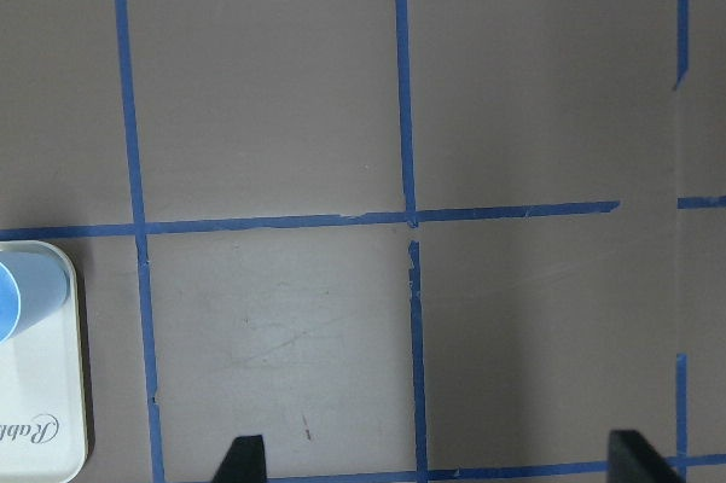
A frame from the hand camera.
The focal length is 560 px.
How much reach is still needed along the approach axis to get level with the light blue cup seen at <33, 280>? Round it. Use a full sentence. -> Projected onto the approach axis, the distance from the fingertips to the light blue cup seen at <33, 280> comes to 0.28 metres.
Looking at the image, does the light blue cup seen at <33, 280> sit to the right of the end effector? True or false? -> False.
